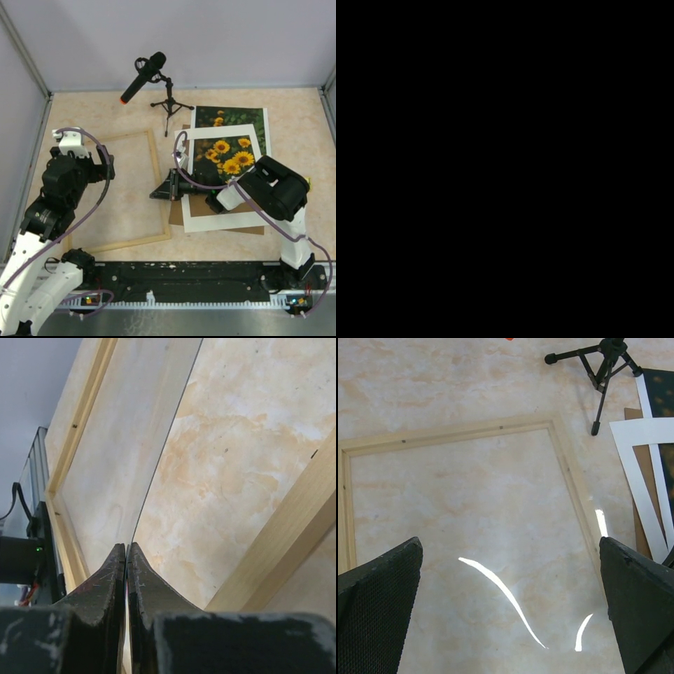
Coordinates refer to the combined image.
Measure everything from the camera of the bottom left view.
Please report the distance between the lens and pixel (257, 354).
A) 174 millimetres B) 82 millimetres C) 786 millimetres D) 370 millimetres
A
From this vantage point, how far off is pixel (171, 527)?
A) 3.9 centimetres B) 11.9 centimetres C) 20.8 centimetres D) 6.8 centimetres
C
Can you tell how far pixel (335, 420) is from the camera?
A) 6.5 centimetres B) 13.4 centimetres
B
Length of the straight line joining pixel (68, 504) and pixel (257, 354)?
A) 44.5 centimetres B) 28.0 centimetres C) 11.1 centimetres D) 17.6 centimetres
B
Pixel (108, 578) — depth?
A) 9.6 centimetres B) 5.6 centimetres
A
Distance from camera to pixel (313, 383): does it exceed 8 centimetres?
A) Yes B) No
A
